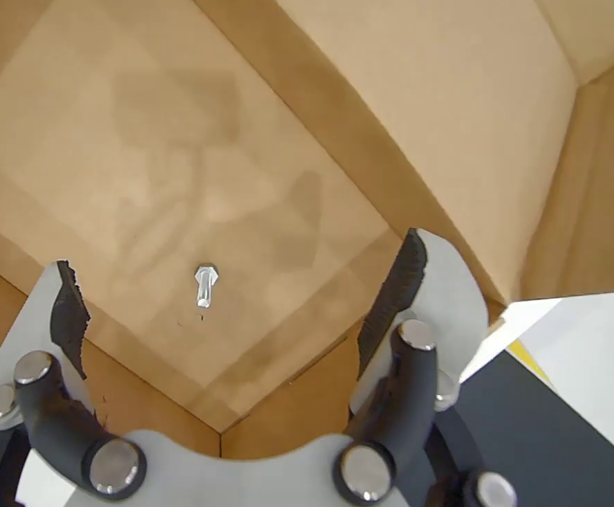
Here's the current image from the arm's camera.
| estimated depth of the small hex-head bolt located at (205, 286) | 20.5cm |
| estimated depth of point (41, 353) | 7.0cm |
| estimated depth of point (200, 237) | 20.2cm |
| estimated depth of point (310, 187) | 20.6cm |
